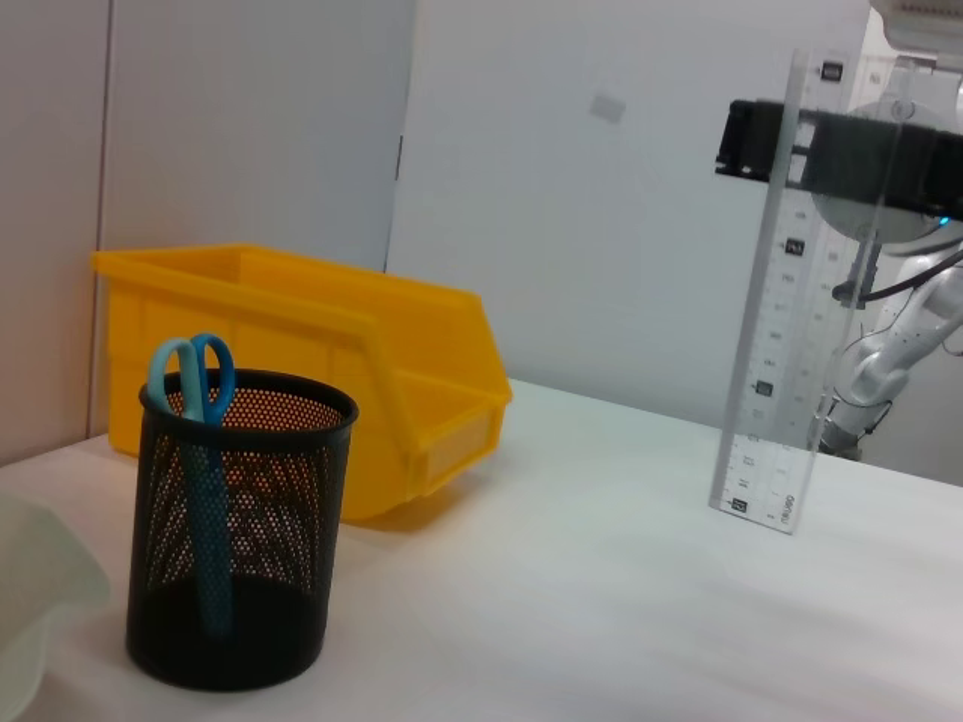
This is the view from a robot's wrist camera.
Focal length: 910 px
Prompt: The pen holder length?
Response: 129 millimeters

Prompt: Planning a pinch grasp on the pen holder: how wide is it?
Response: 75 millimeters

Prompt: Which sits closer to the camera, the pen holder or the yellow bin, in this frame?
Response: The pen holder

